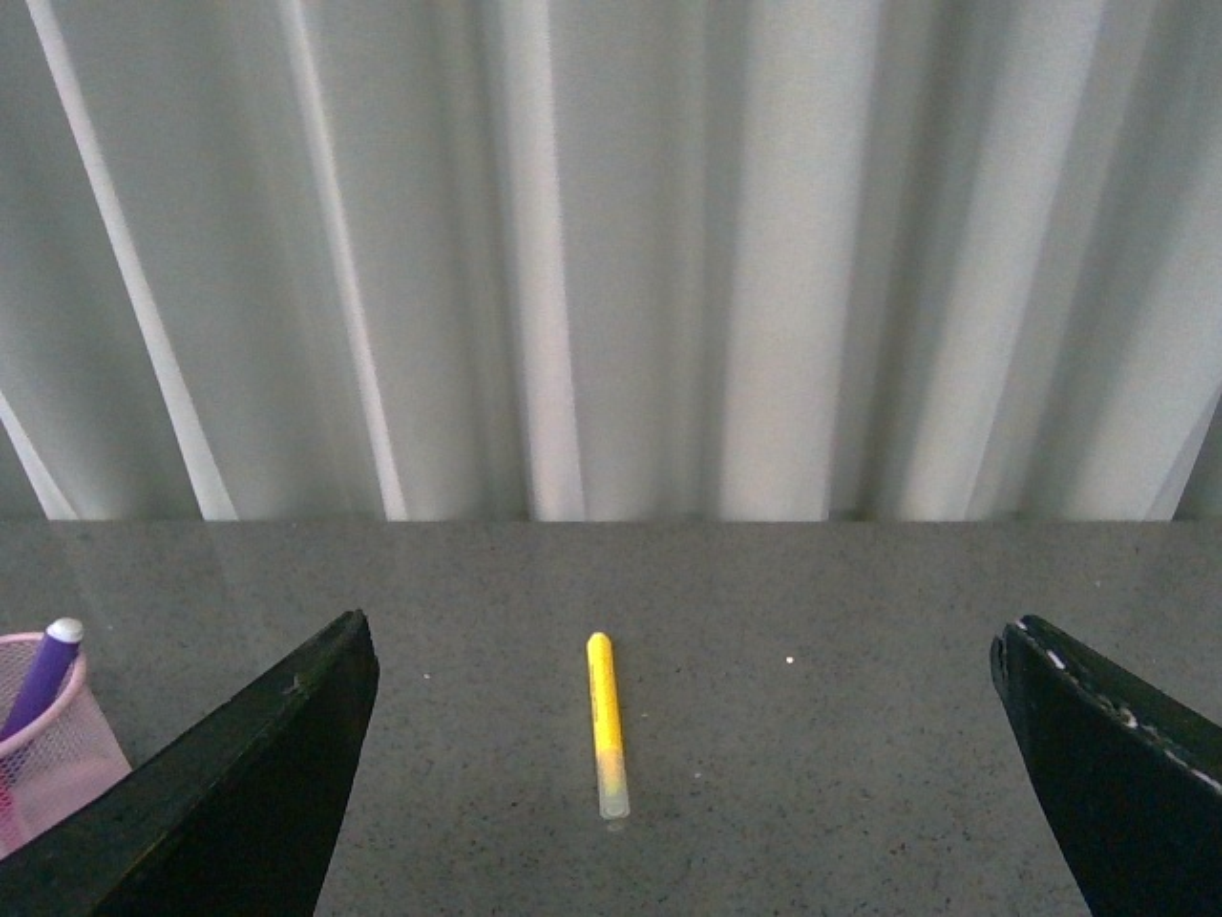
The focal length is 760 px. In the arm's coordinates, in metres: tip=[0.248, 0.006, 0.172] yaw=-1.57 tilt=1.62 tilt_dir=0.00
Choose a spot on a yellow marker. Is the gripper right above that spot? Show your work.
Yellow marker: pixel (606, 723)
Where the gripper would land: below the image
Gap right in the image ≈ -0.020 m
Gap up in the image ≈ 0.248 m
Image right, in the arm's axes = (cos(yaw), sin(yaw)) = (cos(-1.57), sin(-1.57)) = (0.001, -1.000)
Image up, in the arm's axes = (-sin(yaw), cos(yaw)) = (1.000, 0.001)
Move = gap right × image right + gap up × image up = -0.020 × (0.001, -1.000) + 0.248 × (1.000, 0.001) = (0.248, 0.020) m
Target = tip + move = (0.248, 0.006) + (0.248, 0.020) = (0.496, 0.026) m
Distance to move = √(0.248² + 0.020²) = 0.249 m
Lined up (within 0.02 m)? 0.249 ≥ 0.02, so no
